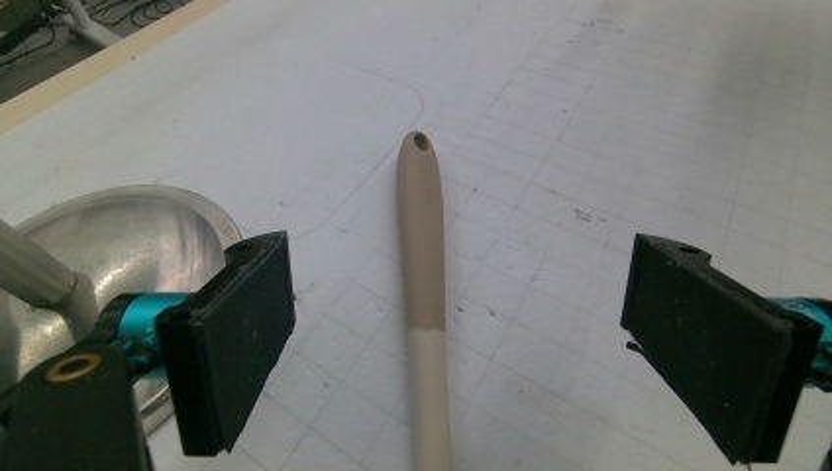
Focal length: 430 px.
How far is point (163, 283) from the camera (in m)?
0.195
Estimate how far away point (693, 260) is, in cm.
8.3
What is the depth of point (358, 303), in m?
0.190
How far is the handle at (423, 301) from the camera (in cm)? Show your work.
Actual size ≈ 1.7 cm
Edges: (405, 302), (444, 300)
Size in the image = √((444 − 405)² + (302 − 300)²) = 39 px
Depth = focal length × actual size / size in the image = 430 × 1.7 / 39 = 18.7 cm
